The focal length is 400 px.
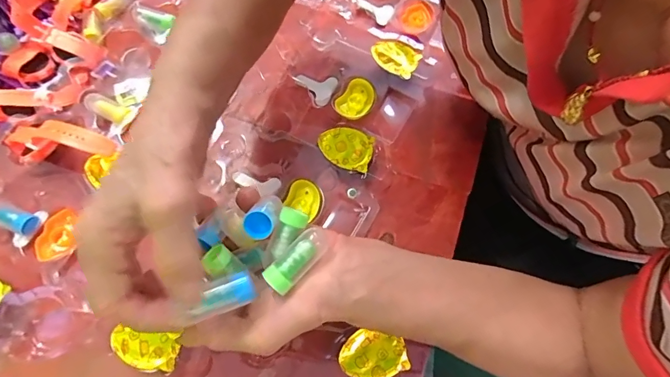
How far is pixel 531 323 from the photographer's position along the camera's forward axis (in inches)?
10.45

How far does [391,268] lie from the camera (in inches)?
10.19

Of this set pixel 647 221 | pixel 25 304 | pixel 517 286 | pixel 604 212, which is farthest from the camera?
pixel 25 304

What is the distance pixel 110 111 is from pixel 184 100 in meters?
0.218

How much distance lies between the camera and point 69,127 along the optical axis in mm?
329

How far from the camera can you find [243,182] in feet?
1.246

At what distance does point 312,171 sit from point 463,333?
8.44 inches

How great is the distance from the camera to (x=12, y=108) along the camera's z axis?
386mm

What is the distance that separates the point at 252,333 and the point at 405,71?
0.304 m

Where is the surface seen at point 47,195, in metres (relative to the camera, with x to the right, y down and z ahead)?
(-0.265, 0.006, 0.364)

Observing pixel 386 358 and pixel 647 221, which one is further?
pixel 386 358

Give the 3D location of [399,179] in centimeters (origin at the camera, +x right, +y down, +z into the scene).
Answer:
(6.3, -0.9, 38.5)

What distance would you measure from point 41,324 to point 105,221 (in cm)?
19.1

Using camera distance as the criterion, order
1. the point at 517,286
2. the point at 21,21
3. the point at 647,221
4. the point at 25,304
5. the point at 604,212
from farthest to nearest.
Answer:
the point at 21,21, the point at 25,304, the point at 517,286, the point at 604,212, the point at 647,221

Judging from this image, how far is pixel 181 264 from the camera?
0.660ft

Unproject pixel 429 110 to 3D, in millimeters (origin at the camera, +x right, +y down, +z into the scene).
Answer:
(99, -82, 414)

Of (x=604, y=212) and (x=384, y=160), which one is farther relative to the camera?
(x=384, y=160)

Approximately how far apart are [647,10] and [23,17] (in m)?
0.520

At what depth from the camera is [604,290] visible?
10.88 inches

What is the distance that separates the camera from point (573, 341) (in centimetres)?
26.1

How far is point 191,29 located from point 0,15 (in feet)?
1.060

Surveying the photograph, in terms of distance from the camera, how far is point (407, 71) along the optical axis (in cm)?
42.1
